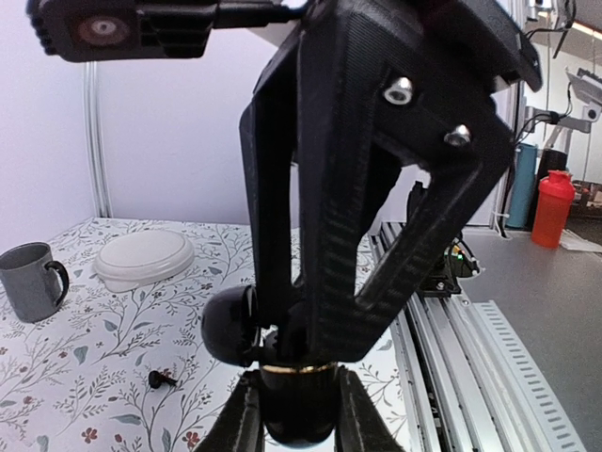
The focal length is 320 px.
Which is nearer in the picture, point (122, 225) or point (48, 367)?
point (48, 367)

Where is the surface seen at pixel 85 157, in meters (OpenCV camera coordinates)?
(-0.559, -0.169, 0.704)

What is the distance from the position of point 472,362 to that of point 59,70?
3.130ft

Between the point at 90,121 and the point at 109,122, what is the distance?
5.5 cm

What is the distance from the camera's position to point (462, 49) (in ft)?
0.214

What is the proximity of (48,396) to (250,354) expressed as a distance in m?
0.319

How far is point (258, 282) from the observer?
10.1cm

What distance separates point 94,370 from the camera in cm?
27.3

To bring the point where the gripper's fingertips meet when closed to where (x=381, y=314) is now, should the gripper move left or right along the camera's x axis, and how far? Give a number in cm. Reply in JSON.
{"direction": "right", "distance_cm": 2.0}

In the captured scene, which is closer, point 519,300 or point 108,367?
point 108,367

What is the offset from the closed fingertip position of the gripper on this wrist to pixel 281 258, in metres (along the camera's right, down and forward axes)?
(-0.006, -0.040, 0.011)

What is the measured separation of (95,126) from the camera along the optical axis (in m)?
0.702

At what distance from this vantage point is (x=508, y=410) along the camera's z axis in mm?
225

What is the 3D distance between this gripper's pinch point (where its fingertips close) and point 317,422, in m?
0.025

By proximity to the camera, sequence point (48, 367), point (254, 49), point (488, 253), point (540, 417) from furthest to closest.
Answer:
point (254, 49)
point (488, 253)
point (48, 367)
point (540, 417)

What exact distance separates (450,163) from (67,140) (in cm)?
83.7

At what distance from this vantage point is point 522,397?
23.5 cm

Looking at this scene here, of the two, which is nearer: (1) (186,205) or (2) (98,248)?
(2) (98,248)

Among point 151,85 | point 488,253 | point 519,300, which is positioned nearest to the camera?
point 519,300

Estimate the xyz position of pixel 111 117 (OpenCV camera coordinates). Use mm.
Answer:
(-483, -271, 704)

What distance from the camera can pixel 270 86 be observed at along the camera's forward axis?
9.8cm

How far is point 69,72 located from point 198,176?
438mm

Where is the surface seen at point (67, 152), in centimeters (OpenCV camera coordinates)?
(-56.6, -17.2, 63.4)

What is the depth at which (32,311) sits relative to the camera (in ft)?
1.050

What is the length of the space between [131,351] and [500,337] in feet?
1.451

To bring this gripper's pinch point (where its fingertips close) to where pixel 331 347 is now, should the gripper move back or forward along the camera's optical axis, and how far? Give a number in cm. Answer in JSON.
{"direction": "back", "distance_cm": 2.4}

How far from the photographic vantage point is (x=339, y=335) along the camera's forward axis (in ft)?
0.228
